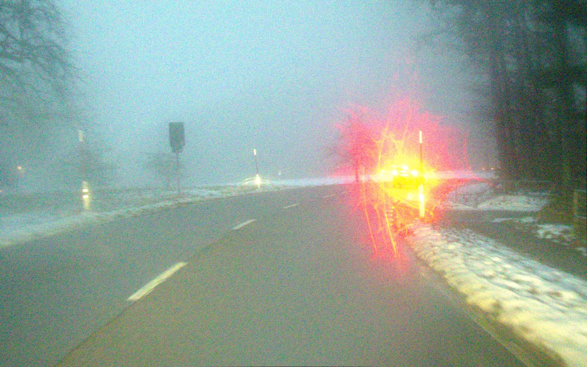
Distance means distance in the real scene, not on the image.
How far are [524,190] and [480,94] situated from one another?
4.40m

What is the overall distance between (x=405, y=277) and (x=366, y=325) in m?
4.19

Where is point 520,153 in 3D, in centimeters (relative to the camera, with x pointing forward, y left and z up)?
(4719, -1033, 120)

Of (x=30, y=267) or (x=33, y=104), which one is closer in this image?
(x=30, y=267)

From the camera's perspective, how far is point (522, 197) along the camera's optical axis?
37.8m

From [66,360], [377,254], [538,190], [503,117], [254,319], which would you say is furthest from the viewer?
[538,190]

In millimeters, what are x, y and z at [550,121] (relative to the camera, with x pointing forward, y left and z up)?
(42142, -10407, 2343)

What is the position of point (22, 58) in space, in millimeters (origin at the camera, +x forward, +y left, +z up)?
(42097, 10811, 4835)

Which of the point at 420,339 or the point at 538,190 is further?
the point at 538,190

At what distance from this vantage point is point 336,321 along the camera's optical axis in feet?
33.8

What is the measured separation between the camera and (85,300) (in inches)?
450

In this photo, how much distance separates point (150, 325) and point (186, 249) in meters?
8.23

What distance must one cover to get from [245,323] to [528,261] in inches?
268

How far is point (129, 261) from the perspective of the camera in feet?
53.6

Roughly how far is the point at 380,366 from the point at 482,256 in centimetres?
795

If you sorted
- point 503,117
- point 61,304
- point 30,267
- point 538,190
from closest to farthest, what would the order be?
point 61,304 < point 30,267 < point 503,117 < point 538,190

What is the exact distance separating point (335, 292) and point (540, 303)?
2720 millimetres

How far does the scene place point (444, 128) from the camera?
26044 millimetres

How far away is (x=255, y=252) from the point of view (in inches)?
709

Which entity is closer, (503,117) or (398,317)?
(398,317)

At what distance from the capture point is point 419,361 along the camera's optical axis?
27.0ft

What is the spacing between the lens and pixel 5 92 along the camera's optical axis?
37228mm

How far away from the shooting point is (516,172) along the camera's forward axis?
39.5 m
